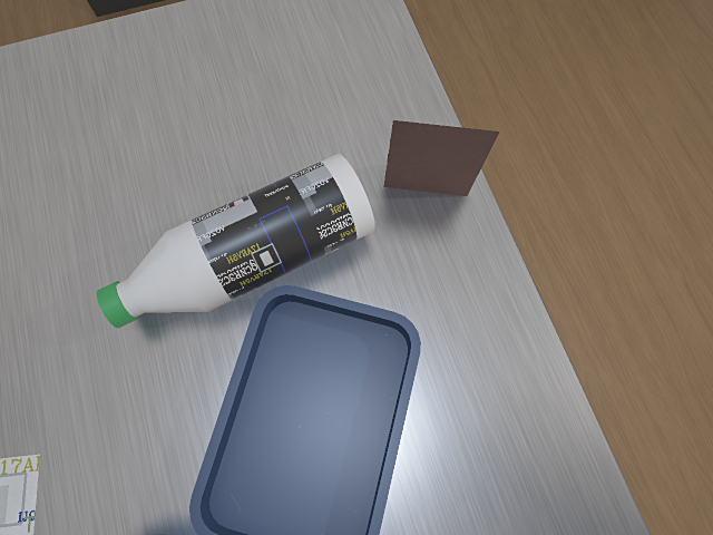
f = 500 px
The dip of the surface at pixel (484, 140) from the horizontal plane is 90 degrees.
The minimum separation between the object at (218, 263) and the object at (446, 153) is 3.1 centimeters.
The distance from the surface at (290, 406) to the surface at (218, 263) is 11.3 centimeters.
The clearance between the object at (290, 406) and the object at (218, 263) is 0.6 centimeters.
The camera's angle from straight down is 18 degrees.
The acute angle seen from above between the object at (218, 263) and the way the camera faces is 60 degrees.
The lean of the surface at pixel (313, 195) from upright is 86 degrees.
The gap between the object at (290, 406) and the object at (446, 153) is 10.5 centimeters.
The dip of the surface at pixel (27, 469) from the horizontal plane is 0 degrees.
